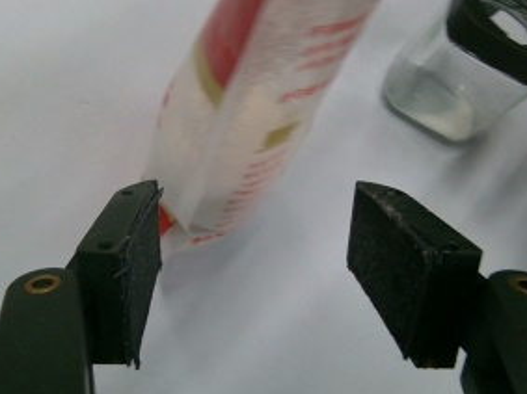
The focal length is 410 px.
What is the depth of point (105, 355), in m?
0.08
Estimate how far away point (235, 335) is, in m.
0.20
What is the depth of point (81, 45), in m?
0.25
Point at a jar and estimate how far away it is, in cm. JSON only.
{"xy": [473, 67], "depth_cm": 24.4}
